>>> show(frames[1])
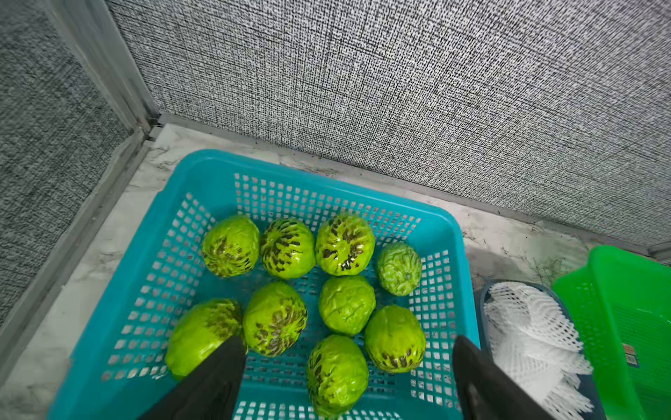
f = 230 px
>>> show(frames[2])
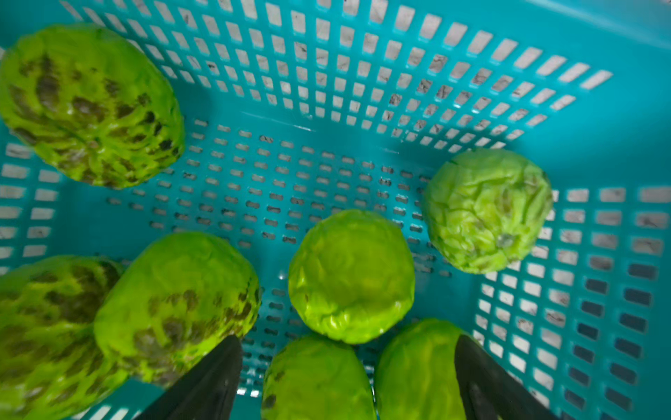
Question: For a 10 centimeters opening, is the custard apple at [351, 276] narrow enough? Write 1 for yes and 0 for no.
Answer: 1

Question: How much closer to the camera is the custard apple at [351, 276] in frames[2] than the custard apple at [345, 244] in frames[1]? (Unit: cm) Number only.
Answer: 16.1

